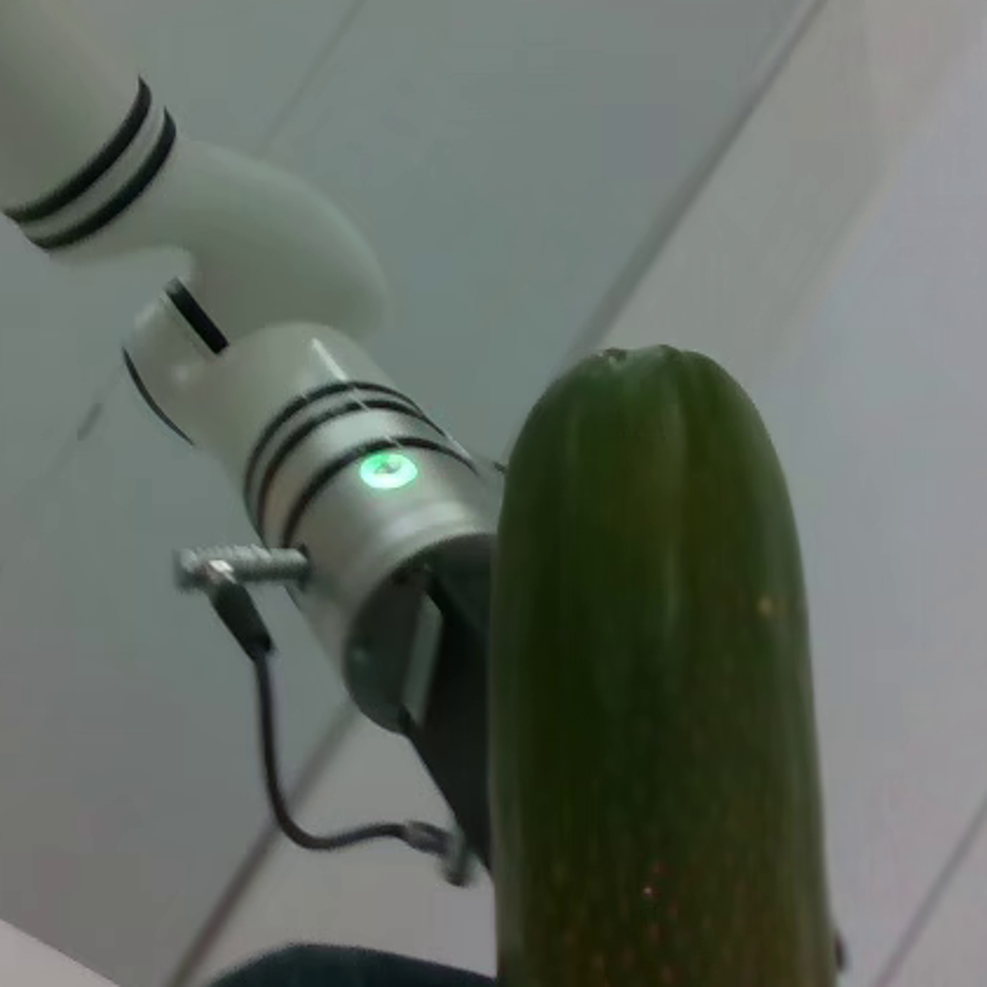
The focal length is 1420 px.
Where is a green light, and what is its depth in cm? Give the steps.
Location: (388, 470)
Edges: (359, 471), (418, 471)
Apparent span = 418 - 359 = 59 px
True span ≈ 1.6 cm
Depth = focal length × true span / apparent span = 1420 × 1.6 / 59 = 38.5 cm
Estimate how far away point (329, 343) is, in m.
0.453
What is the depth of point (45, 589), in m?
1.152
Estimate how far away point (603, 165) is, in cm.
115.4
